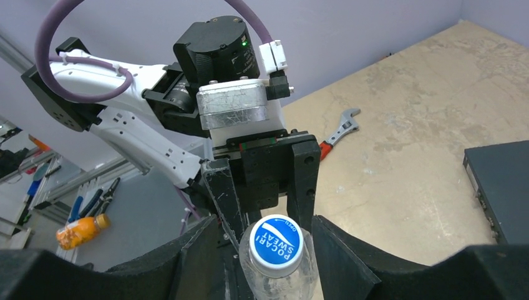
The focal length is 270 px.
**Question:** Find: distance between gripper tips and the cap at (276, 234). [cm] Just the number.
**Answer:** 1.0

